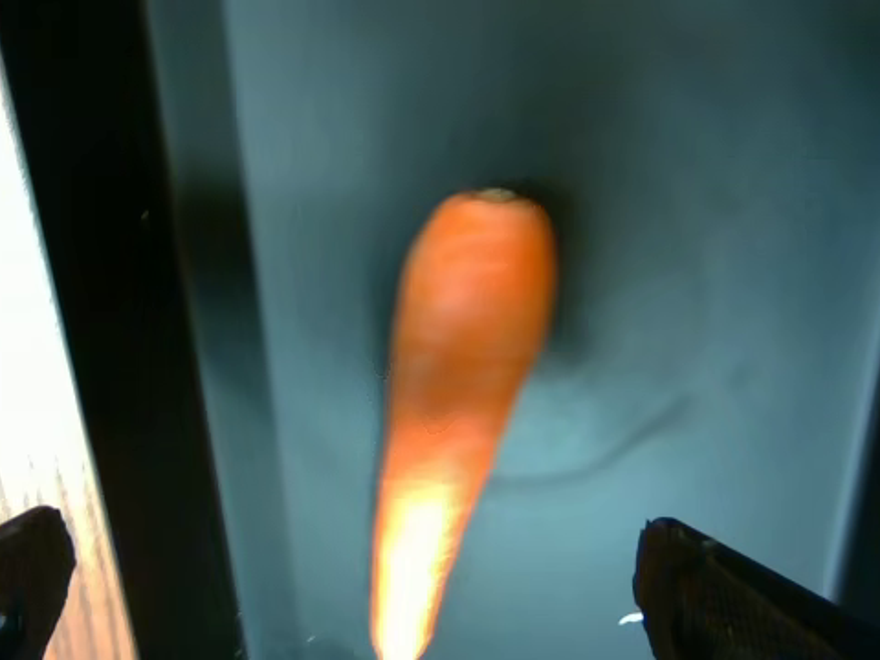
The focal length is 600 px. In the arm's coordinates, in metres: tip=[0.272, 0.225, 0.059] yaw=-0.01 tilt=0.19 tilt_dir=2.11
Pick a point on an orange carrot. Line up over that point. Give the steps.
Orange carrot: at (477, 286)
Spot straight below the gripper: (376, 392)
Error right in the picture ≈ 0.021 m
Error up in the picture ≈ 0.034 m
Picture right, in the arm's axes = (cos(yaw), sin(yaw)) = (cos(-0.01), sin(-0.01)) = (1.000, -0.010)
Picture up, in the arm's axes = (-sin(yaw), cos(yaw)) = (0.010, 1.000)
Move = error right · picture right + error up · picture up = 0.021 · (1.000, -0.010) + 0.034 · (0.010, 1.000) = (0.021, 0.034) m
Target = tip + move = (0.272, 0.225) + (0.021, 0.034) = (0.293, 0.259) m
Distance to move = √(0.021² + 0.034²) = 0.040 m
Lined up before moving (within 0.02 m)? 0.040 ≥ 0.02, so no
